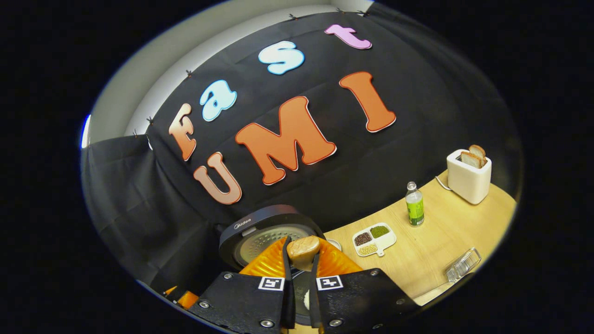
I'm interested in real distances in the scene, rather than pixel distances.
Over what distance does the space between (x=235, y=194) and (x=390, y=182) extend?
0.797 m

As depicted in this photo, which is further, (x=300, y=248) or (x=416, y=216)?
(x=416, y=216)

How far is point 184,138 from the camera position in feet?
2.251

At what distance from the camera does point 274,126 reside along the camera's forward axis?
600mm

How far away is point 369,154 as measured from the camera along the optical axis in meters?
0.590

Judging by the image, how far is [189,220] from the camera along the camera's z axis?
2.414ft

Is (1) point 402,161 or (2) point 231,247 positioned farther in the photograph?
(1) point 402,161

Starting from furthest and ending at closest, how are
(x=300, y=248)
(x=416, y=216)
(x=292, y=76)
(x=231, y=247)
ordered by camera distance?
(x=292, y=76) > (x=416, y=216) > (x=231, y=247) > (x=300, y=248)

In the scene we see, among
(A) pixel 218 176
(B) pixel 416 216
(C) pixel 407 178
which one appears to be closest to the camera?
(B) pixel 416 216

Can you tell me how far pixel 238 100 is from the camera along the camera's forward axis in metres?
0.583

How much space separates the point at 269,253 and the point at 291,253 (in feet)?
0.055

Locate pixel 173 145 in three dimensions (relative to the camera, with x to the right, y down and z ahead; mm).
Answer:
(-839, -189, 724)

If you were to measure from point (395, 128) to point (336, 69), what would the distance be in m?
0.401

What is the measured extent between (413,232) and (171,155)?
1429 millimetres

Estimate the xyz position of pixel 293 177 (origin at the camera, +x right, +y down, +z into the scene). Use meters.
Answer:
(-0.021, 0.035, 0.661)

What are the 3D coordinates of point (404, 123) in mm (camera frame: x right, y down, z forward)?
(497, -250, 522)

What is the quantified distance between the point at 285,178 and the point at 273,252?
574 millimetres

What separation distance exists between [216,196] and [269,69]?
85.2cm

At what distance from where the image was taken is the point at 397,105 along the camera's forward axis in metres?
0.502

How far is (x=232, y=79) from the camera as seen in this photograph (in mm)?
553

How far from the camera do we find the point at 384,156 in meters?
0.583

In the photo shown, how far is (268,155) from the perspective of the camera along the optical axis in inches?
25.26

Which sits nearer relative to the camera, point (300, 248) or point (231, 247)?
point (300, 248)
